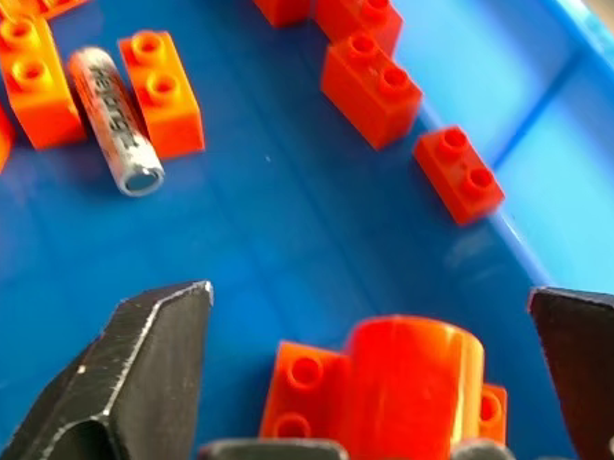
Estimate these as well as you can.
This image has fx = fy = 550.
In the real world, how wide is the grey-silver battery? [cm] Answer: 1.3 cm
For this image, determine the depth of the grey-silver battery. [cm] Answer: 15.3 cm
